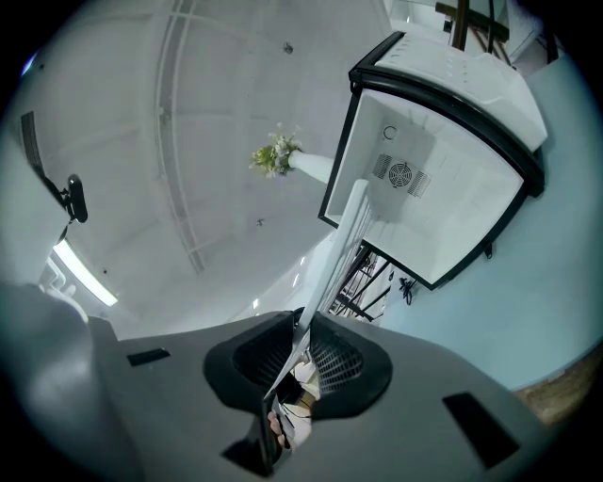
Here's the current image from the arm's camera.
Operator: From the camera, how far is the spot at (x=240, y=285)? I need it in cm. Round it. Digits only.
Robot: 259
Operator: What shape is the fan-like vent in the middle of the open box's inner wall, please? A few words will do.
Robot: Round, like a circle.
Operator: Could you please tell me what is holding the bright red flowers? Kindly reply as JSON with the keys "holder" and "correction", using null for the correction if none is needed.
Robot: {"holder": "white vase", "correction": "The flowers are not bright red; they are mostly yellow-green and pale."}
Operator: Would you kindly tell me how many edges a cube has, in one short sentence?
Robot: A cube has 12 edges.
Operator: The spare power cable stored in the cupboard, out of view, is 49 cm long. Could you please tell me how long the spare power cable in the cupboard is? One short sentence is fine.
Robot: The spare power cable is 49 cm long.
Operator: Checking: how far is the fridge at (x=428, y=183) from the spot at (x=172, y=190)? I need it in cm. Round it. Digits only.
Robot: 259
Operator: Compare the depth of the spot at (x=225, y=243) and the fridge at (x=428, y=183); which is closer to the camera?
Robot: fridge at (x=428, y=183)
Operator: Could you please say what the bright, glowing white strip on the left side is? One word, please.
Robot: Light
